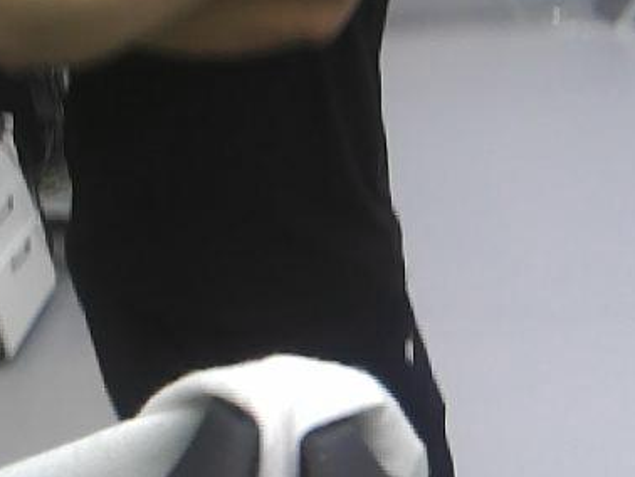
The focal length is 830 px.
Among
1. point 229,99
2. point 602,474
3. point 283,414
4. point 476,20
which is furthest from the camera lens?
point 476,20

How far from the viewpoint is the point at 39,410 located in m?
1.911

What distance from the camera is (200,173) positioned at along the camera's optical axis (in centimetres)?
77.6

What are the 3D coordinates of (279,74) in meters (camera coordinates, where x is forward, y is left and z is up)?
(0.748, 0.034, 0.148)

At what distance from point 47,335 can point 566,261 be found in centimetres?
138.3

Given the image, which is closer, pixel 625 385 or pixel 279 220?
pixel 279 220

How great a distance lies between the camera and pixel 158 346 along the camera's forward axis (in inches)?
34.56

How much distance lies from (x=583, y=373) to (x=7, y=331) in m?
1.345

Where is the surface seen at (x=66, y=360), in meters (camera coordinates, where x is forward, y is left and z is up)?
(2.087, 0.639, -0.310)

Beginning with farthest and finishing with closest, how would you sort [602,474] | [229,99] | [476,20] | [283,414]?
1. [476,20]
2. [602,474]
3. [229,99]
4. [283,414]

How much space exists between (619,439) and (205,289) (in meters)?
1.091

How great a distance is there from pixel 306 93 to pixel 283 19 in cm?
11.2

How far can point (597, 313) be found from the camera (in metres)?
1.984

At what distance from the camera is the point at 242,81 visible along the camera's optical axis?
741mm

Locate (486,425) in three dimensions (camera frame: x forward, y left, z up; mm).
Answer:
(1675, -332, -370)

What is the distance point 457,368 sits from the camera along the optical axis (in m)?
1.838

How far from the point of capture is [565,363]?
182.9cm

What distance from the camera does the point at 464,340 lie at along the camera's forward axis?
192.6 centimetres

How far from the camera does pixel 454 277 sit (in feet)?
7.083

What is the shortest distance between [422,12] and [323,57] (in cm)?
271.5

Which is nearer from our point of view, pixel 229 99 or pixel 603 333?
pixel 229 99

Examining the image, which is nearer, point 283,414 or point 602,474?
point 283,414

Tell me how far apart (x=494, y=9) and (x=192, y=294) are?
2.815 metres
